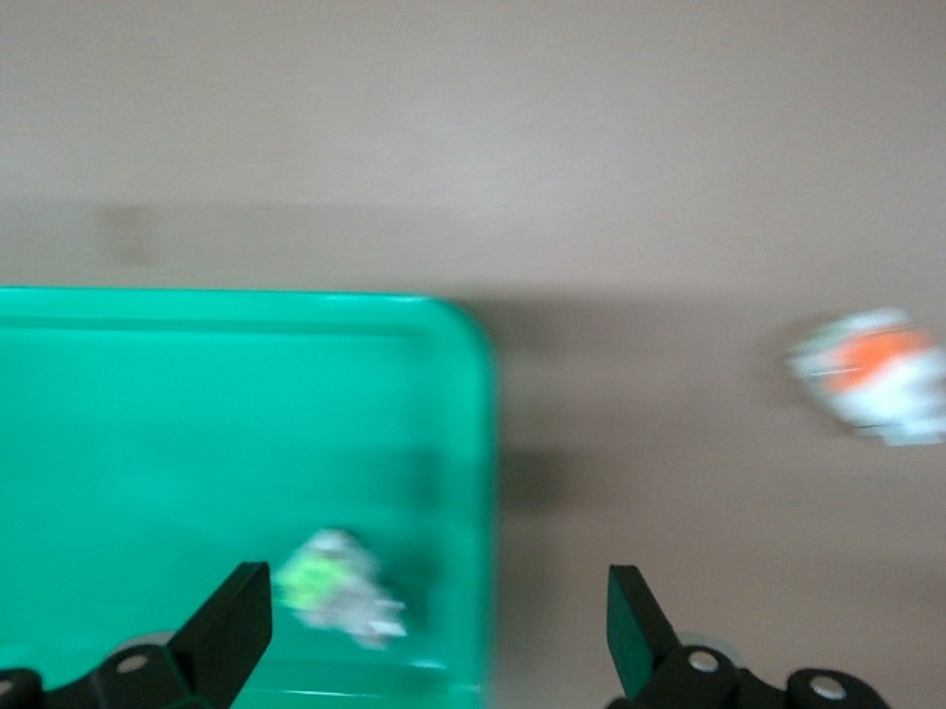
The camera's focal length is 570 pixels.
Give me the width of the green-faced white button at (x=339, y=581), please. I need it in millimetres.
47mm
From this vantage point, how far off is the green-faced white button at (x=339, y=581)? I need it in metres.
0.312m
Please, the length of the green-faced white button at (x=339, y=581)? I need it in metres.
0.076m
